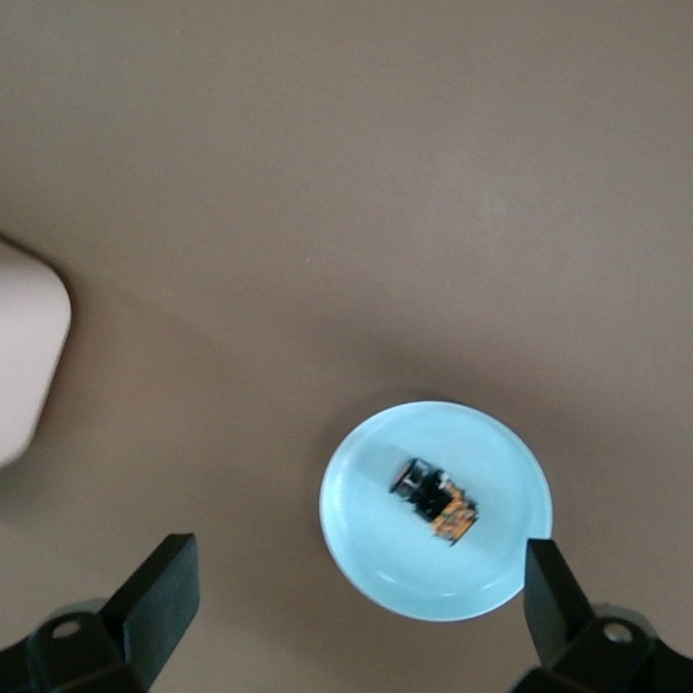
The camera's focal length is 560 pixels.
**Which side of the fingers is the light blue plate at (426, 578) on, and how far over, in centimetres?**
Right 3.3cm

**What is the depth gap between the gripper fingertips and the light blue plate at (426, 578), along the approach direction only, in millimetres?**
Approximately 286mm

